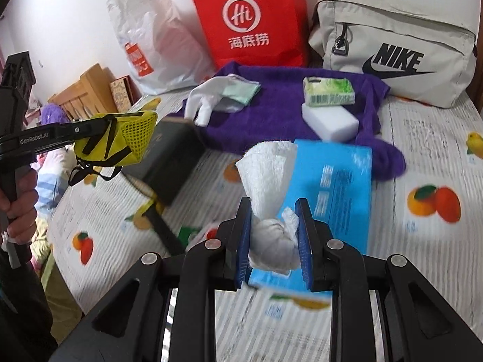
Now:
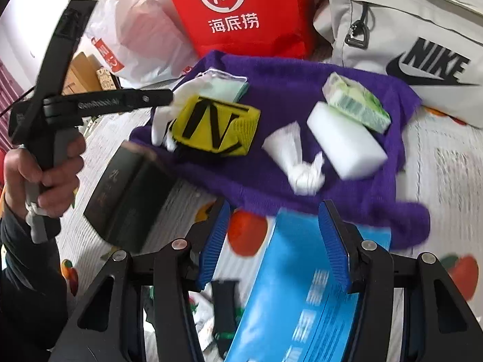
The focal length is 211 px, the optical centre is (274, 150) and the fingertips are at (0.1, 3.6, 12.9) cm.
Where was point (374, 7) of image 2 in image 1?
[351, 26]
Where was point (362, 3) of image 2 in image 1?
[343, 23]
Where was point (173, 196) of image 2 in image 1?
[203, 161]
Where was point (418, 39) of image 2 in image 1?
[382, 44]
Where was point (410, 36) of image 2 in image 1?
[377, 43]
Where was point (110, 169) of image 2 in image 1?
[154, 133]
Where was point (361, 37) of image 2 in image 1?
[343, 48]
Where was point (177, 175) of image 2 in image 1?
[207, 143]
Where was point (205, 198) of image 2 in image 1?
[231, 159]
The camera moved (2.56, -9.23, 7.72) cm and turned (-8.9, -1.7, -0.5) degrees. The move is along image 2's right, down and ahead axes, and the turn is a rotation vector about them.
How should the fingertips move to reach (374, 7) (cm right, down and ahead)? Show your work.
Match in image 1: (351, 26)
Lens distortion: large, but it mostly cancels out here
With the camera's turn undone = (351, 26) rotated by (8.9, 1.7, 0.5) degrees = (369, -24)
Parallax in y = -24 − 7 = -31 px
Pixels from centre = -24 − 150 = -174 px
Depth = (focal length × move down − pixels from centre × move ahead) ÷ parallax = (211 × (-9.23) − (-174) × 7.72) ÷ (-31) = (-1947.53 − (-1343.28)) ÷ (-31) = -604.25 ÷ (-31) = 19.5 cm
Right of the camera ≈ 12.3 cm
Down from the camera ≈ -17.6 cm
Offset = (right, down, depth) − fingertips = (12.3, -17.6, 19.5) − (0.1, 3.6, 12.9) = (12.2, -21.2, 6.6) cm
Would closing now pinch that exact spot? no
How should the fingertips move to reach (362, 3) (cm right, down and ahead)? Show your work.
Match in image 1: (343, 23)
Lens distortion: too large to triangulate
Depth ≈ 20.4 cm
Right of the camera ≈ 11.3 cm
Down from the camera ≈ -18.8 cm
Offset = (right, down, depth) − fingertips = (11.3, -18.8, 20.4) − (0.1, 3.6, 12.9) = (11.2, -22.4, 7.5) cm
Would closing now pinch that exact spot? no
